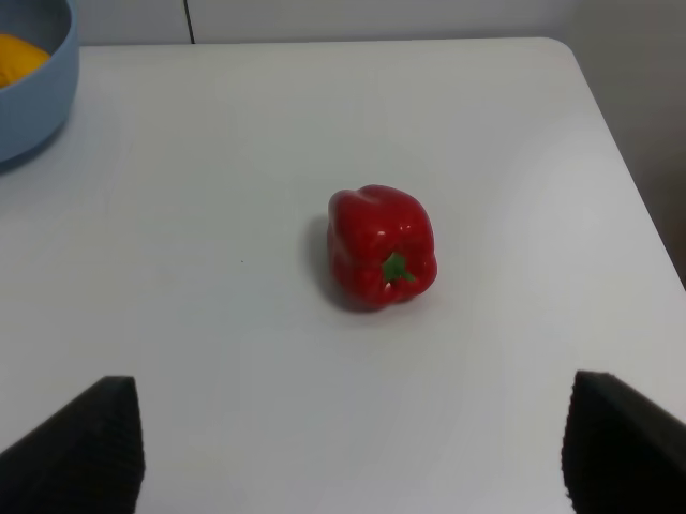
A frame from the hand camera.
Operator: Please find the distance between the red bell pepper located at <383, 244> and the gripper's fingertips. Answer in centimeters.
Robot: 31.5 cm from the fingertips.
